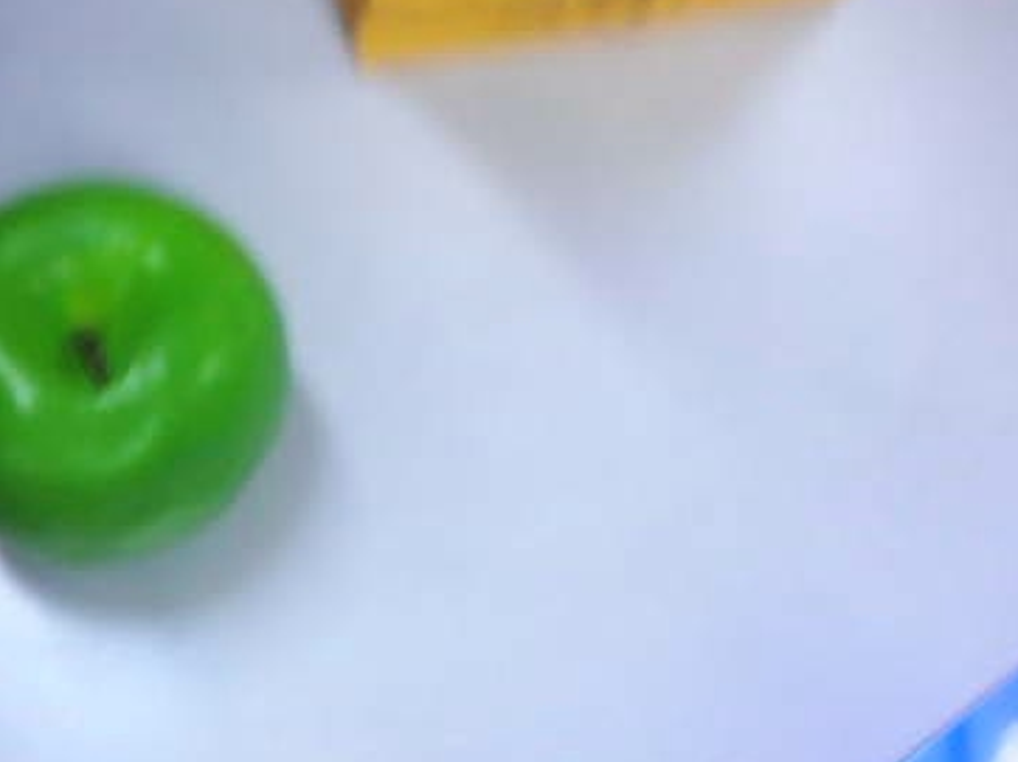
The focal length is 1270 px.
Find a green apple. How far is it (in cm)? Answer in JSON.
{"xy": [94, 369], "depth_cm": 24.3}
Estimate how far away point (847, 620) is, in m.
0.30
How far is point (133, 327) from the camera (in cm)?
24.8
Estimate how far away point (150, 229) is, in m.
0.26
